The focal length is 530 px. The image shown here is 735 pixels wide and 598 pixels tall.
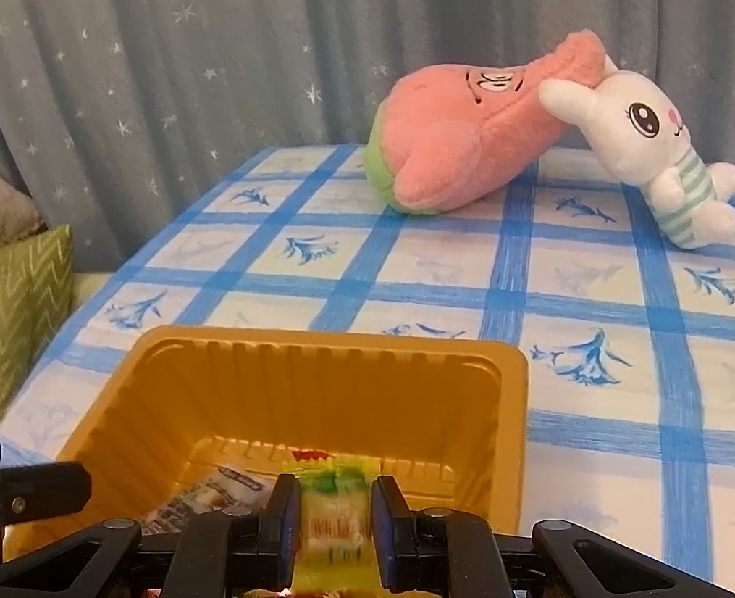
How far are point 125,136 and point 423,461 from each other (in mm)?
785

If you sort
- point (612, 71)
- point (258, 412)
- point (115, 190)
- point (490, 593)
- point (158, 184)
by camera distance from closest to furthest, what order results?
point (490, 593)
point (258, 412)
point (612, 71)
point (158, 184)
point (115, 190)

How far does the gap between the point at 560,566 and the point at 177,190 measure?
920mm

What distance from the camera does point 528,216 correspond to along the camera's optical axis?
0.49m

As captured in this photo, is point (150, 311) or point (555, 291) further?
point (150, 311)

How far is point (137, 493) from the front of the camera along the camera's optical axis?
0.853ft

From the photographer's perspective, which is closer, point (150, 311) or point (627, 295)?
point (627, 295)

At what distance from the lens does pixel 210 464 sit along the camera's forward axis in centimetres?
29.8

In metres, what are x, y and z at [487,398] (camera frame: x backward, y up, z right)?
(-0.252, -0.046, 0.058)

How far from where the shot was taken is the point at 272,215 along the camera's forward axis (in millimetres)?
557

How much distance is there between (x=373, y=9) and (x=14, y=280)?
672 mm

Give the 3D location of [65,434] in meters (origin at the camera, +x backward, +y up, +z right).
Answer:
(-0.331, -0.092, -0.213)

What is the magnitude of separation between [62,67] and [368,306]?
2.708 feet

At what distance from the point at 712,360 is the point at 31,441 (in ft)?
1.57

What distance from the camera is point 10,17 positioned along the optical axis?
0.75 m

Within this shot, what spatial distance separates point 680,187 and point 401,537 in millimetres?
396

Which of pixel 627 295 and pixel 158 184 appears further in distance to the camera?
pixel 158 184

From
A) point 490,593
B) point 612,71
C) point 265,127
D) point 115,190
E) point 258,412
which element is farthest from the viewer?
point 115,190

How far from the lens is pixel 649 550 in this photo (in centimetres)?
21.7

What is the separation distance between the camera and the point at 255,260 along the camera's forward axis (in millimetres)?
481

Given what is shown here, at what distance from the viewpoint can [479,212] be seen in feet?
1.66

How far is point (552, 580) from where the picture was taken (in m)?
0.07

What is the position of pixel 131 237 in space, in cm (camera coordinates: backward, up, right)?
(-101.6, 13.3, -47.2)
